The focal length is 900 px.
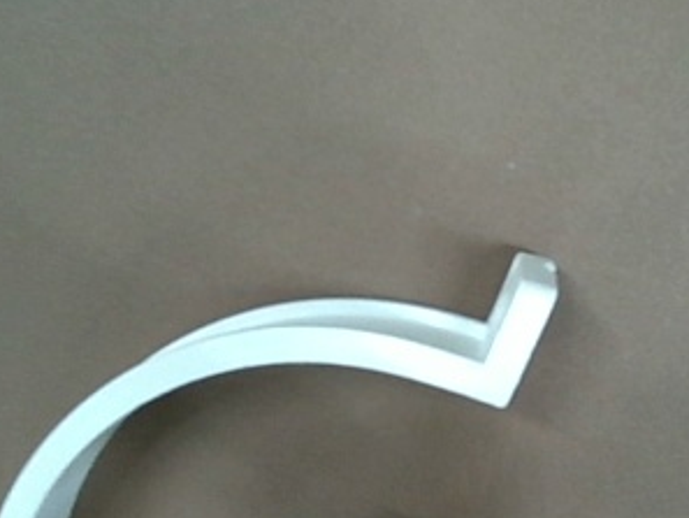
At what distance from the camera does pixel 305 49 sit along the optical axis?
18.7 cm

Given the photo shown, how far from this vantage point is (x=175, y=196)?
195mm

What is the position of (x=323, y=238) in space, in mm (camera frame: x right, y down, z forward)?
(-4, -4, 190)

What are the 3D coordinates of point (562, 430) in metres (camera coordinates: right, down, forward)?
(0.046, 0.036, 0.186)

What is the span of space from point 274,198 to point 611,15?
0.248 ft

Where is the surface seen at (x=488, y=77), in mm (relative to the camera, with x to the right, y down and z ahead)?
(29, -35, 181)

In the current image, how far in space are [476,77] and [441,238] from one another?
32 mm

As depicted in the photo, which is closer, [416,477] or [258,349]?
[258,349]

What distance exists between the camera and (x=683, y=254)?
0.178 meters

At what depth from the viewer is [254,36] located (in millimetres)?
188

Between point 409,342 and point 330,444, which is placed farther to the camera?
point 330,444

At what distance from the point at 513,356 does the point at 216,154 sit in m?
0.076

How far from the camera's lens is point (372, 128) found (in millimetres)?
186

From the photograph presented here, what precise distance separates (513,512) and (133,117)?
116 mm

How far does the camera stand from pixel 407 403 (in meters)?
0.191

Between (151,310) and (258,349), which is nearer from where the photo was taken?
(258,349)

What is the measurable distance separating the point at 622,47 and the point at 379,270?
0.065m

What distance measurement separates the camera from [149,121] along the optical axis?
194mm

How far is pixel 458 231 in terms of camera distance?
18.5cm

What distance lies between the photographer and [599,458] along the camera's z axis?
0.185 m
